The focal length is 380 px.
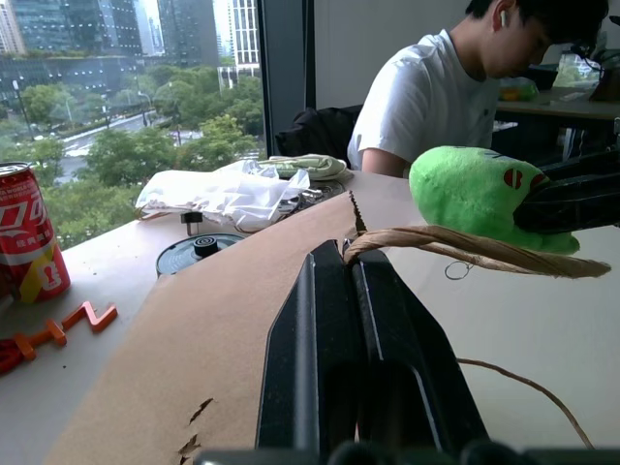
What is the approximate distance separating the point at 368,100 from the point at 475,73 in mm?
252

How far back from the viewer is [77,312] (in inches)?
14.77

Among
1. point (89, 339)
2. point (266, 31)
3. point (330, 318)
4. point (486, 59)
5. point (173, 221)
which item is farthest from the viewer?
point (266, 31)

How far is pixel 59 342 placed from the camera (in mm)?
341

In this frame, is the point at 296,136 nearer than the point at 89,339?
No

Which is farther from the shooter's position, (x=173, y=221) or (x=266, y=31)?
(x=266, y=31)

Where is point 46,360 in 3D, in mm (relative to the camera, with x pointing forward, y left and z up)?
(325, 224, -105)

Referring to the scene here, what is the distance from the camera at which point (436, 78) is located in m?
0.851

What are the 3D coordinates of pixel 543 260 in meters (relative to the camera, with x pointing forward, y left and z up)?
(0.082, -0.050, -0.005)

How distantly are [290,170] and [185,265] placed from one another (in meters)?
0.345

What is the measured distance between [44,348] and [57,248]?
0.115 meters

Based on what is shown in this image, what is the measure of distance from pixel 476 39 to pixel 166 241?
0.780 meters

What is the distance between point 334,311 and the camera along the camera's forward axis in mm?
66

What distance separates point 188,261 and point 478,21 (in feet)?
2.640

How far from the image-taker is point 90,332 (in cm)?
35.8

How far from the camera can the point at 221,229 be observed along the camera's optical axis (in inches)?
21.20

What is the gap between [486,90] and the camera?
2.990 feet

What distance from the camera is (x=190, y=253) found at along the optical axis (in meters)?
0.455

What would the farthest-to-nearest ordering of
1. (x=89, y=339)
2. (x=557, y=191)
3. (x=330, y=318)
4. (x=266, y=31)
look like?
(x=266, y=31) → (x=89, y=339) → (x=557, y=191) → (x=330, y=318)

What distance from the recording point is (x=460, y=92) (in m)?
0.880

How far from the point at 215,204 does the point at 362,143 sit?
45.3 cm

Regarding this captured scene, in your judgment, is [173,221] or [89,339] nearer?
[89,339]

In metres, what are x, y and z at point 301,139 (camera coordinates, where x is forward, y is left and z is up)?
(0.911, 0.019, 0.231)
